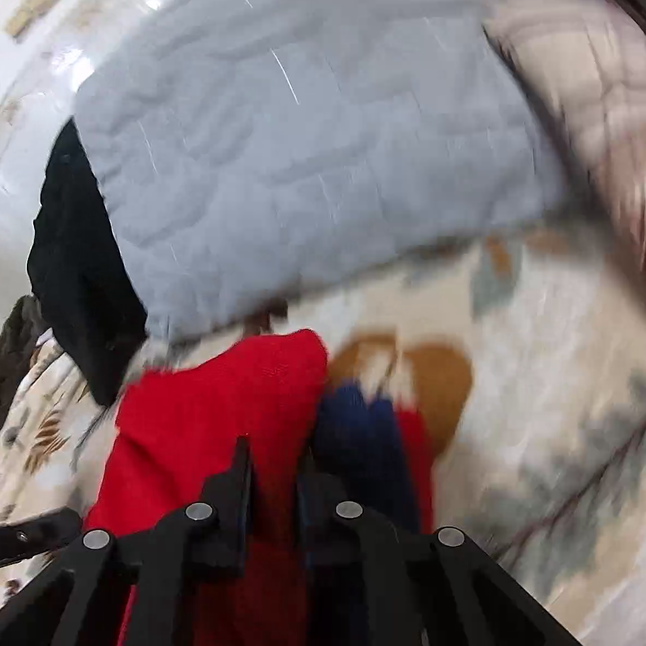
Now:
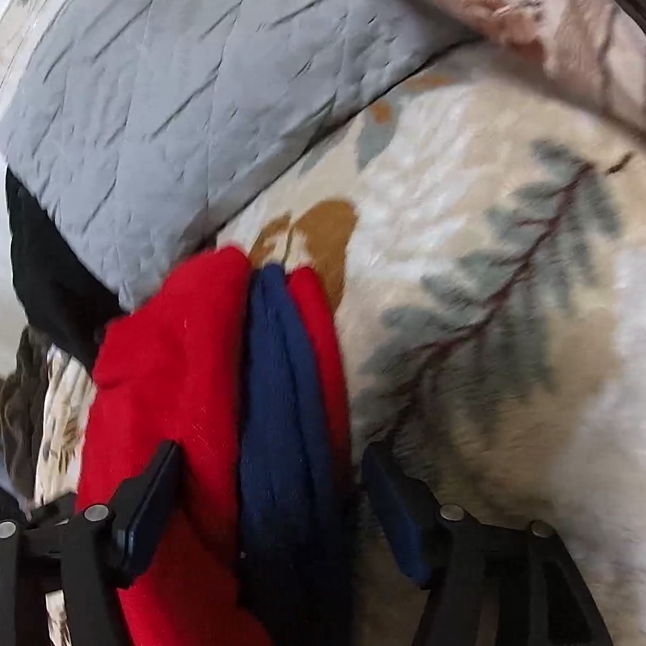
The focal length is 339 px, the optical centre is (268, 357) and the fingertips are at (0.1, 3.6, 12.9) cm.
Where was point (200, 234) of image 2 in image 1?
[271, 299]
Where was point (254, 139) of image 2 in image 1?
[372, 229]
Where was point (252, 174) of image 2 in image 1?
[355, 265]
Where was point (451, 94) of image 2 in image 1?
[572, 278]
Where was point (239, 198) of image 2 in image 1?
[327, 279]
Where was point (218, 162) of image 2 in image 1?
[328, 239]
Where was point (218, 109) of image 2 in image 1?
[355, 185]
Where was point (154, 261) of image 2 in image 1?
[213, 308]
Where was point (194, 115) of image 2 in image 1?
[327, 181]
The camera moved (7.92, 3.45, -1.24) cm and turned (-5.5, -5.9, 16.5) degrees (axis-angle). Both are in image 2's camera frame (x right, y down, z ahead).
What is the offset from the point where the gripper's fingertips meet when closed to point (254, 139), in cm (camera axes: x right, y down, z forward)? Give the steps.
Same point in image 1: (372, 229)
Lens distortion: too large to triangulate
Estimated depth ≈ 22.0 cm
Right of the camera ≈ -1.1 cm
Down from the camera ≈ -16.7 cm
Offset = (right, down, depth) - fingertips = (-1.1, -16.7, 22.0) - (0.1, 3.6, 12.9) = (-1.2, -20.3, 9.1) cm
Is that point where the fingertips would close? no
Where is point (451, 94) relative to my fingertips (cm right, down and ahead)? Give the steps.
Same point in image 1: (572, 278)
Lens distortion: too large to triangulate
Estimated depth ≈ 12.9 cm
Right of the camera ≈ 10.6 cm
Down from the camera ≈ -15.2 cm
Offset = (right, down, depth) - fingertips = (10.6, -15.2, 12.9) - (0.1, 3.6, 12.9) = (10.5, -18.8, 0.0) cm
Is that point where the fingertips would close? no
